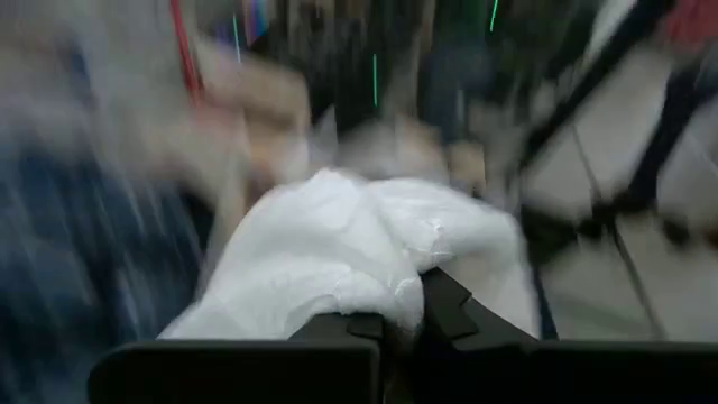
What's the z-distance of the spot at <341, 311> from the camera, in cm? 6.7 cm
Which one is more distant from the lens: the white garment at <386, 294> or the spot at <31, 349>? The spot at <31, 349>
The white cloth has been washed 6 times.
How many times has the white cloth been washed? The white cloth has been washed 6 times.
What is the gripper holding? A white cloth
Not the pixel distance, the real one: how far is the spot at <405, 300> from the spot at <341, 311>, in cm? 1.4 cm
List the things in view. Black gripper, white cloth, dark blue fabric, pale tiled floor, blurry background items
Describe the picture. A black gripper holds a bunched white cloth in front of a motion-blurred room with dark blue fabric on the left and a pale floor on the right.
